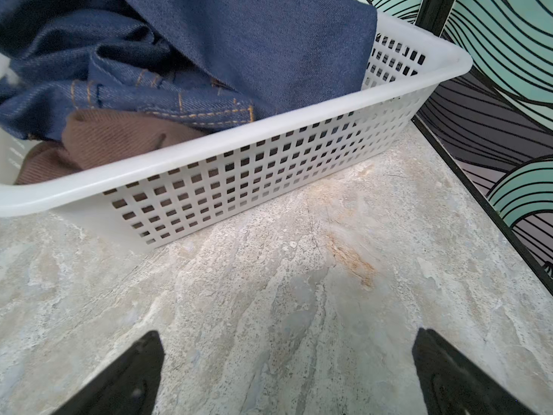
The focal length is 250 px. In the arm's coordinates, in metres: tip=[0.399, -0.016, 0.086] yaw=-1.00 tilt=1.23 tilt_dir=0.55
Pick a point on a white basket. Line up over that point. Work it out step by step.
White basket: at (145, 199)
Where the gripper would land: (275, 388)
Error right in the image: about -0.082 m
Error up in the image: about 0.074 m
Image right, in the arm's axes = (cos(yaw), sin(yaw)) = (cos(-1.00), sin(-1.00)) = (0.540, -0.841)
Image up, in the arm's axes = (-sin(yaw), cos(yaw)) = (0.841, 0.540)
Move = error right * image right + error up * image up = -0.082 * (0.540, -0.841) + 0.074 * (0.841, 0.540) = (0.018, 0.109) m
New position = tip + move = (0.399, -0.016) + (0.018, 0.109) = (0.417, 0.093) m
Length of the move = sqrt(0.018^2 + 0.109^2) = 0.110 m
Lined up to begin with (within 0.02 m)? 0.110 >= 0.02, so no
